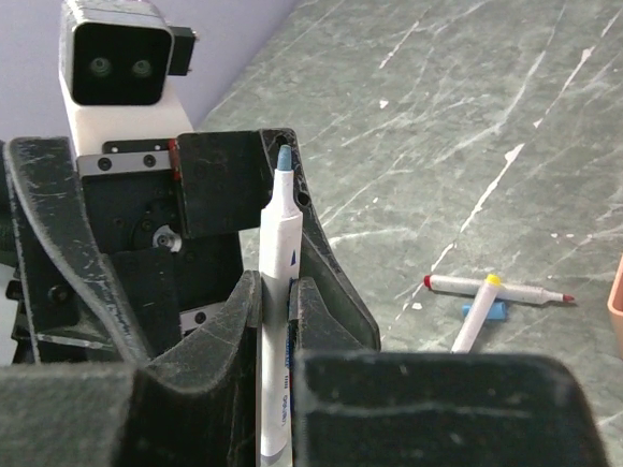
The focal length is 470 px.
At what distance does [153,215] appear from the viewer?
0.691 ft

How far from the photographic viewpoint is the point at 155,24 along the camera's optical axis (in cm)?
19.7

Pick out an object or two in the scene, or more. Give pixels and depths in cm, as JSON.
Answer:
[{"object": "yellow-ended pen", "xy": [474, 320], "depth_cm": 34.9}, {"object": "white pen", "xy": [277, 241], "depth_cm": 13.8}, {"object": "red-tipped pen", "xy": [522, 293], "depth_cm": 35.0}]

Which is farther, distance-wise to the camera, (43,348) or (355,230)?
(355,230)

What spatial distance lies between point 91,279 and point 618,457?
31.3cm

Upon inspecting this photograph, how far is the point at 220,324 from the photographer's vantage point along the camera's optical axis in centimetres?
10.1

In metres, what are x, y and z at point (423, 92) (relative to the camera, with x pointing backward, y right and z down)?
(-0.521, 0.125, -0.157)

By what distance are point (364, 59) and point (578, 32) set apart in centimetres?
24.9

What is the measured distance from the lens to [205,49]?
29.23 inches

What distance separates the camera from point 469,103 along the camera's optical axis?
47.8 centimetres

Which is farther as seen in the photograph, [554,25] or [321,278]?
[554,25]

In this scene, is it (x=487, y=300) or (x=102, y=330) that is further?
(x=487, y=300)

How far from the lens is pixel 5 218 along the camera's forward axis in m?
0.24

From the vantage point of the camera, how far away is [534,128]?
0.42 meters

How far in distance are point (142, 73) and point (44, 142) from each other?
0.06 m

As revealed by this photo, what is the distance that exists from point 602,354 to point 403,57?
15.79 inches

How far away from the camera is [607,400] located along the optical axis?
0.982 feet

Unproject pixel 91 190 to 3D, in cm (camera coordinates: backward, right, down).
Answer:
(-19.5, -9.3, -1.8)
